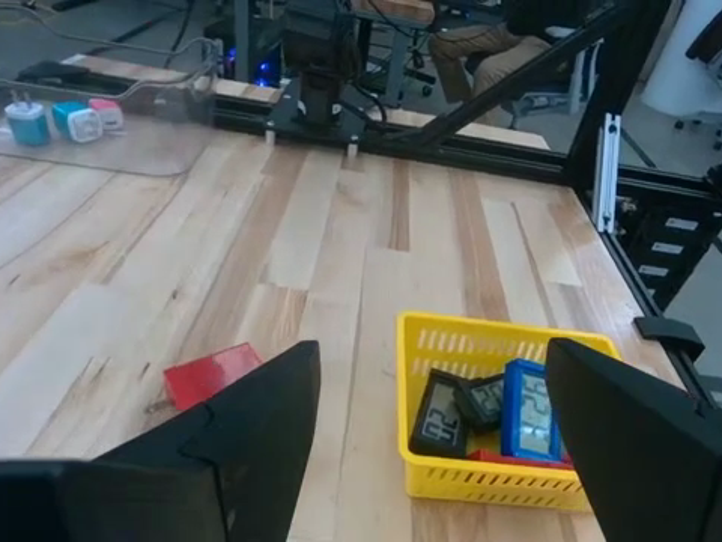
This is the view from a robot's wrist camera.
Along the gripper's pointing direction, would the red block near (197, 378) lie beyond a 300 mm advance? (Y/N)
N
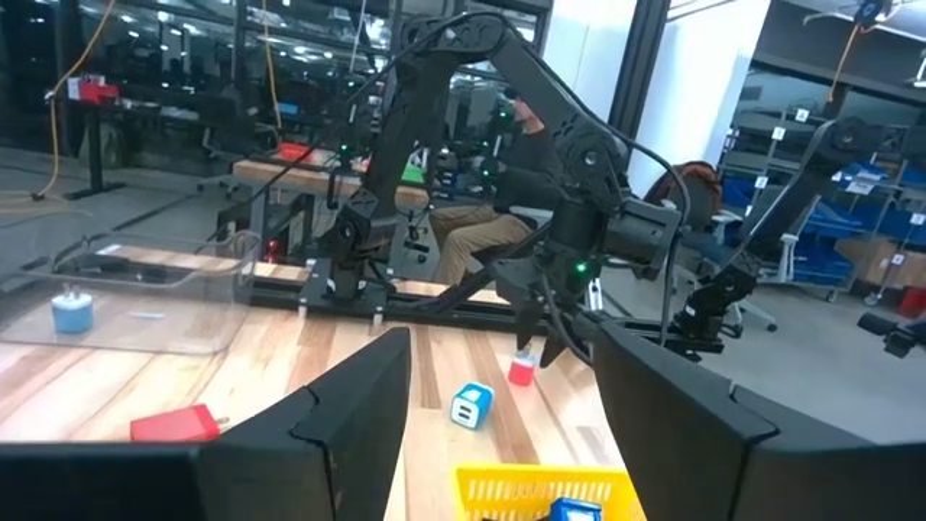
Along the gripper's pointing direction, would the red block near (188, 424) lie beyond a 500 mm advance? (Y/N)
N
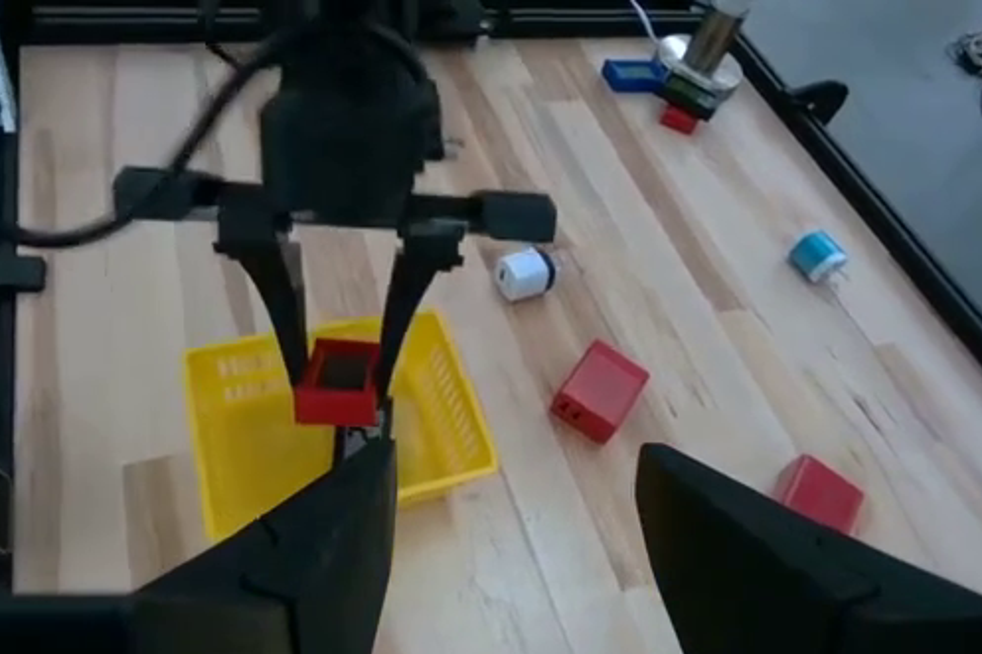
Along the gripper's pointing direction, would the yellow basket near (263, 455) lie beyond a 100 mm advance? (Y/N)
Y
